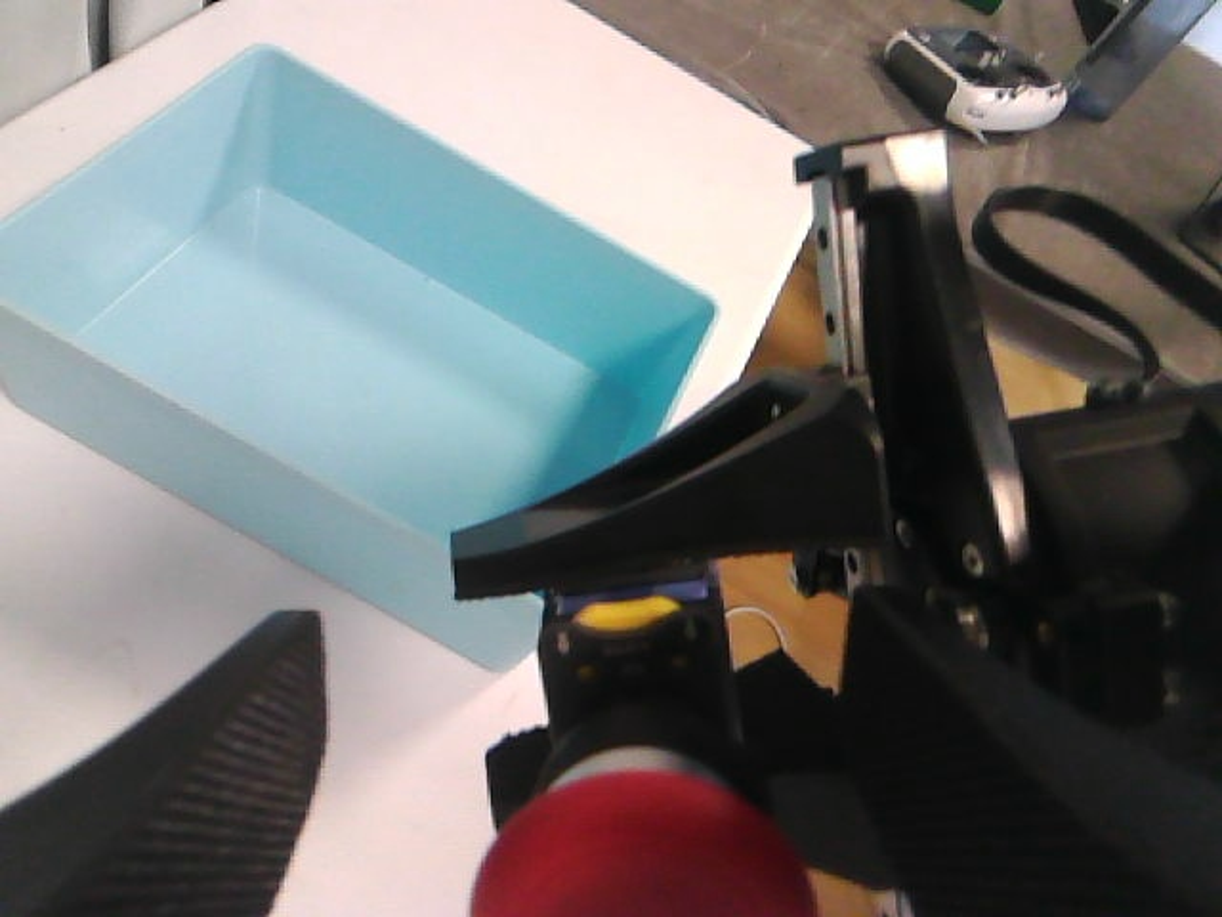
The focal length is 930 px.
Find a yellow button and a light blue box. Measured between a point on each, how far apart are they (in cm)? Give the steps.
Yellow button: pixel (634, 612), depth ≈ 16.8 cm
Light blue box: pixel (291, 310), depth ≈ 57.7 cm
Gap in the image plane ≈ 22.5 cm
Depth gap = 57.7 - 16.8 = 40.9 cm
Straight-line distance = sqrt(gap in the image plane^2 + depth gap^2) = sqrt(22.5^2 + 40.9^2) = 46.7 cm
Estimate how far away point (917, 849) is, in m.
0.10
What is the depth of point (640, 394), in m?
0.63
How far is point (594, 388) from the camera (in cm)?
62.8
